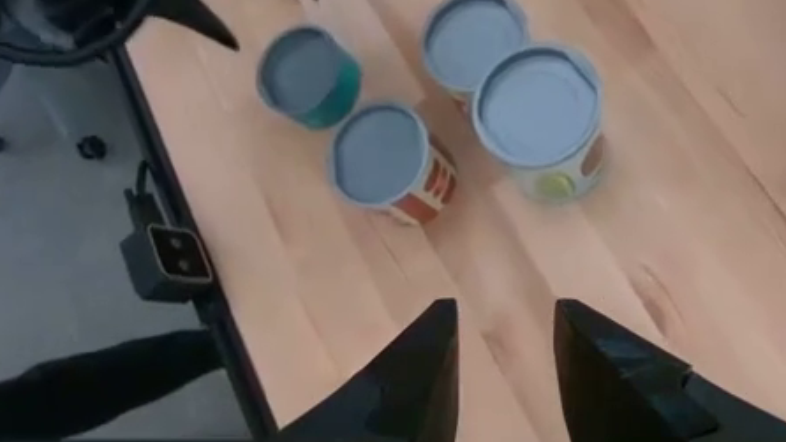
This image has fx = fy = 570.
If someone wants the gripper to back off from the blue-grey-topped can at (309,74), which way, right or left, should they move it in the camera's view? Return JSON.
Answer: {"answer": "right"}
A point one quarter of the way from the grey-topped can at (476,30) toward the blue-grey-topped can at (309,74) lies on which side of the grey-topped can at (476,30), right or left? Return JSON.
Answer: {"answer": "left"}
